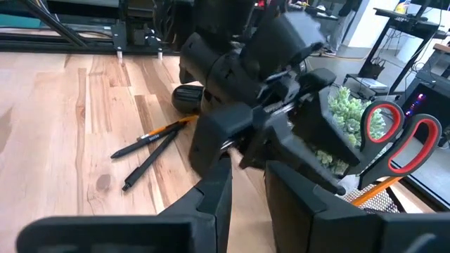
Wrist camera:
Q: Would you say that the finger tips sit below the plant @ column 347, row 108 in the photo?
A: Yes.
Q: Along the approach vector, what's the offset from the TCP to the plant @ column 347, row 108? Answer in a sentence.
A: Looking down the gripper's axis, the fingertips are behind the plant @ column 347, row 108 by 19.7 centimeters.
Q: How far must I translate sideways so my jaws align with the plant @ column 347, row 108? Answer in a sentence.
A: The lateral offset of the plant @ column 347, row 108 from the gripper fingertips is 14.7 centimeters to the right.
